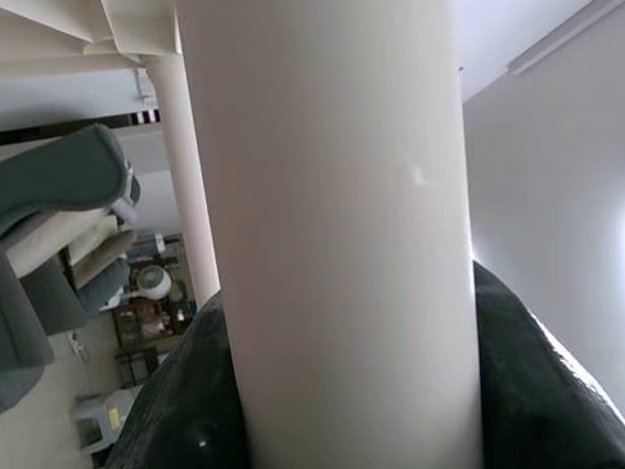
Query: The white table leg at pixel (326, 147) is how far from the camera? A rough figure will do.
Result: Looks like 0.06 m.
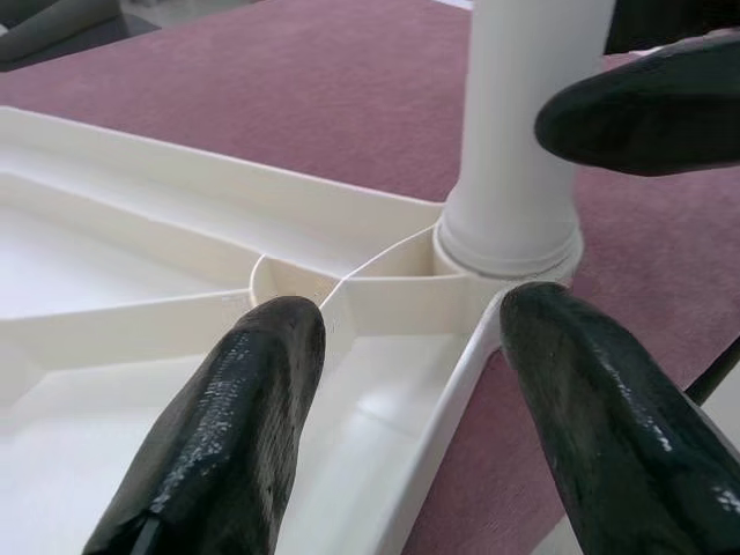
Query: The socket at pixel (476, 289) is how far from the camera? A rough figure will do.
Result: Looks like 0.18 m.
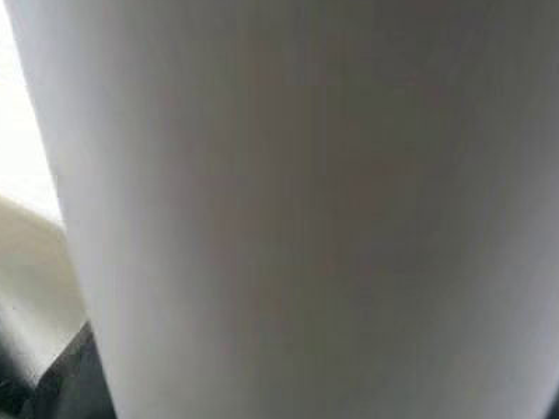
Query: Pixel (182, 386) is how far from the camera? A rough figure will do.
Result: Looks like 0.06 m.
